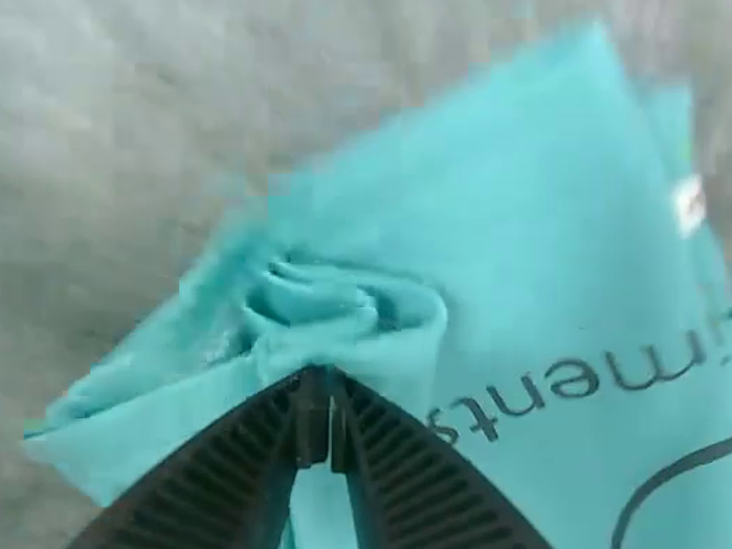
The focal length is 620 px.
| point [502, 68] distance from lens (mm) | 141 |
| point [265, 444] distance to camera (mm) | 109 |
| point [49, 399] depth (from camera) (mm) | 160 |
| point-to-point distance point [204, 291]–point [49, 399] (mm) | 55 |
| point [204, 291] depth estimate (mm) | 142 |
